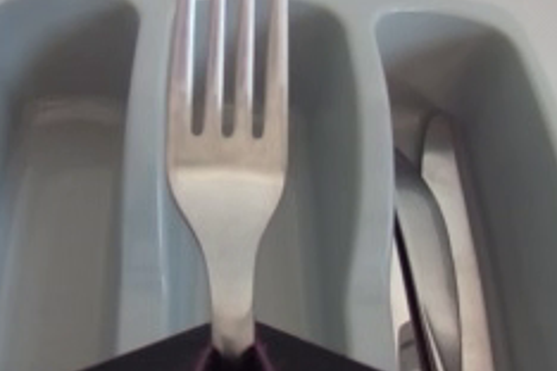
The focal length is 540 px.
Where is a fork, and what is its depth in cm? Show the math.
Pixel: (227, 148)
Edge pixels: (167, 135), (286, 135)
Span in pixels = 286 - 167 = 119 px
Real span ≈ 2.0 cm
Distance from the camera = focal length * real span / span in pixels = 540 * 2.0 / 119 = 9.1 cm
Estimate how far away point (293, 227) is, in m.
0.182
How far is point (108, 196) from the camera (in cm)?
18.7
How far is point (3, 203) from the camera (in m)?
0.183
